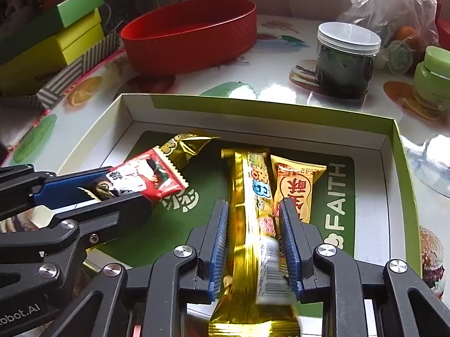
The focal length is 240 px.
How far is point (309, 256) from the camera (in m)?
0.078
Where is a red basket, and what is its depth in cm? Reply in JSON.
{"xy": [199, 34], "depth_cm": 25.4}
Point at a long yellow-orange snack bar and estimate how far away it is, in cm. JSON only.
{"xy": [255, 308], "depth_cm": 8.2}
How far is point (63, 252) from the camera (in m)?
0.061
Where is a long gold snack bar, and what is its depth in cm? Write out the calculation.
Location: (185, 147)
Edge pixels: (179, 134), (198, 154)
Apparent size = √((198 − 179)² + (154 − 134)²) = 28 px
Actual size ≈ 2.1 cm
Depth = focal length × actual size / apparent size = 240 × 2.1 / 28 = 18.0 cm
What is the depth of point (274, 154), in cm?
18.0
